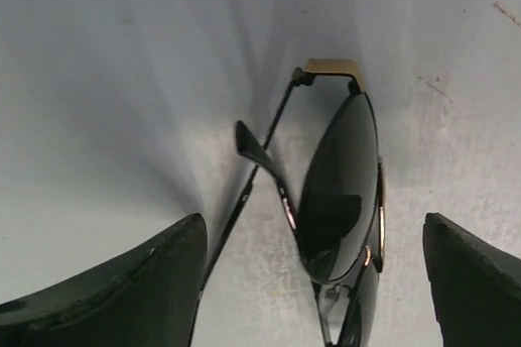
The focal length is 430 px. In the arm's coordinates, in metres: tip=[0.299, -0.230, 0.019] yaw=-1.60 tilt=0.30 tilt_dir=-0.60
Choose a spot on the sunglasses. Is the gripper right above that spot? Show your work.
Sunglasses: at (338, 191)
Going straight down, the gripper lands at: (314, 224)
Offset right in the picture ~ 0.004 m
Offset up in the picture ~ 0.026 m
Picture right, in the arm's axes = (cos(yaw), sin(yaw)) = (cos(-1.60), sin(-1.60)) = (-0.029, -1.000)
Picture up, in the arm's axes = (-sin(yaw), cos(yaw)) = (1.000, -0.029)
Move = offset right * picture right + offset up * picture up = 0.004 * (-0.029, -1.000) + 0.026 * (1.000, -0.029) = (0.026, -0.005) m
Goal = tip + move = (0.299, -0.230) + (0.026, -0.005) = (0.325, -0.235) m
Distance to move = sqrt(0.026**2 + (-0.005)**2) = 0.026 m
Lined up (within 0.02 m)? 0.026 >= 0.02, so no
